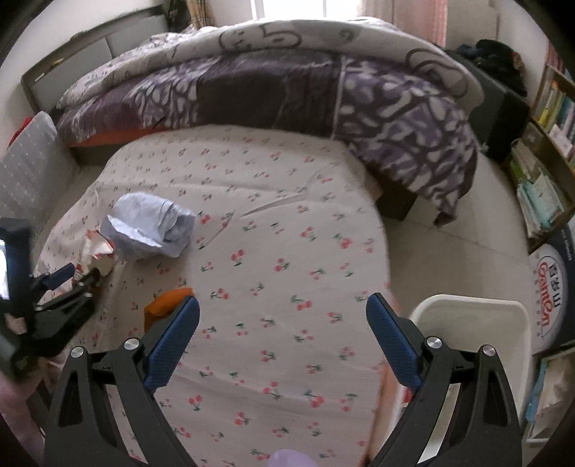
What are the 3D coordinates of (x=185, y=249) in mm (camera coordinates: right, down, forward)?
(-106, 12, 227)

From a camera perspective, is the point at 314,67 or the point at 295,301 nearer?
the point at 295,301

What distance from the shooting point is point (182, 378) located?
159 millimetres

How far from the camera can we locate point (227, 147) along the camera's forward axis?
303 millimetres

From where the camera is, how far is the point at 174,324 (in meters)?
0.08

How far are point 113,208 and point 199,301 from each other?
0.15 m

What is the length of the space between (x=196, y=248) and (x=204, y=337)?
0.313 ft

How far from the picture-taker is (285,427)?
0.439ft

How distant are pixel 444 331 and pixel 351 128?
32.3 cm

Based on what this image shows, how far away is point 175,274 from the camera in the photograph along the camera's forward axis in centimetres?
21.4

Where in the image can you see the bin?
(474, 323)

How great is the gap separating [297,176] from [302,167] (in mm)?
20

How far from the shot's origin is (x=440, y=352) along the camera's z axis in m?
0.06

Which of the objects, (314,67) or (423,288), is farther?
(423,288)

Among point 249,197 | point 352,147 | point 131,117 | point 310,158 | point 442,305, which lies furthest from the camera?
point 131,117

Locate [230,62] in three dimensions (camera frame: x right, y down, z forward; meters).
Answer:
(-0.107, -0.362, 0.341)

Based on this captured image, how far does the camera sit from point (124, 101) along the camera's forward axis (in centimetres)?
40.2

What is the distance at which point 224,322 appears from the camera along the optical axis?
18.5 cm
